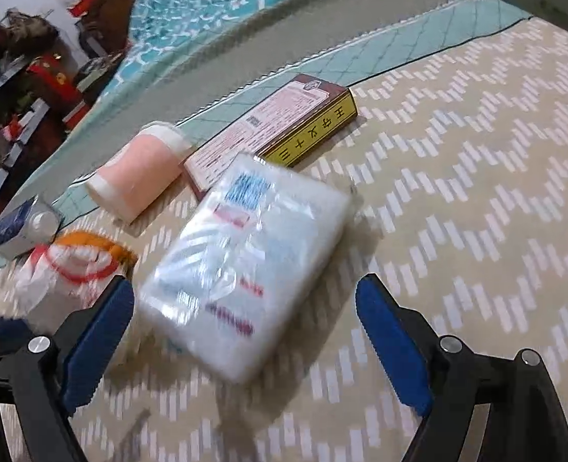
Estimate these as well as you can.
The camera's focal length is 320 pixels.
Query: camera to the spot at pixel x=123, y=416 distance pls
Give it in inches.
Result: 5.7 in
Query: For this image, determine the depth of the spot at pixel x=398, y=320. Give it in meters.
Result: 0.086 m
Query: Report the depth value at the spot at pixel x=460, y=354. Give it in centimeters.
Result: 7.0 cm
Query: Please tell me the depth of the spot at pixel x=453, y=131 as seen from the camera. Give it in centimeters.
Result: 16.2 cm
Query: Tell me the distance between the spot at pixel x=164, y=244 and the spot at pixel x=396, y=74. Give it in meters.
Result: 0.217 m
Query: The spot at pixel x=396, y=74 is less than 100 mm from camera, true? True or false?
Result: false
